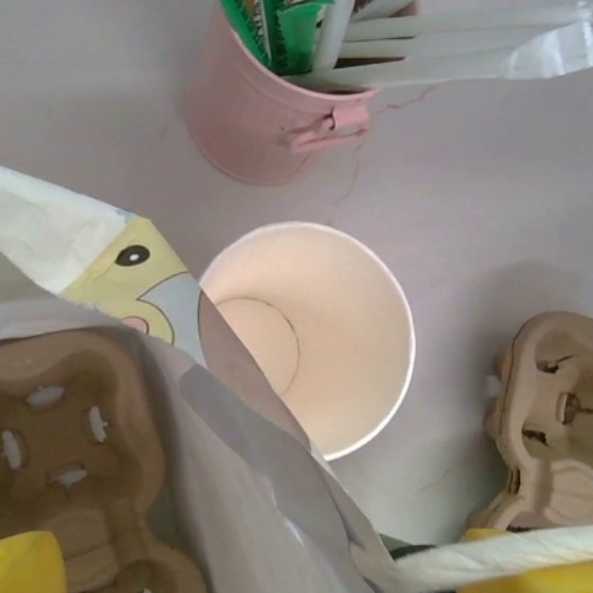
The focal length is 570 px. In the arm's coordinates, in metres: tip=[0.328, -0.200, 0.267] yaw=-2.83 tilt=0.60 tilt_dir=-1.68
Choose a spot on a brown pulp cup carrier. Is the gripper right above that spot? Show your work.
Brown pulp cup carrier: at (571, 422)
Spot straight below the gripper: (146, 450)
Gap right in the image ~ 0.280 m
Gap up in the image ~ 0.009 m
Image right, in the arm's axes = (cos(yaw), sin(yaw)) = (cos(-2.83), sin(-2.83)) = (-0.952, -0.307)
Image up, in the arm's axes = (-sin(yaw), cos(yaw)) = (0.307, -0.952)
Move = gap right * image right + gap up * image up = 0.280 * (-0.952, -0.307) + 0.009 * (0.307, -0.952) = (-0.264, -0.095) m
New position = tip + move = (0.328, -0.200) + (-0.264, -0.095) = (0.064, -0.295) m
Length of the move = sqrt((-0.264)**2 + (-0.095)**2) = 0.281 m
Lined up (within 0.02 m)? 0.281 >= 0.02, so no
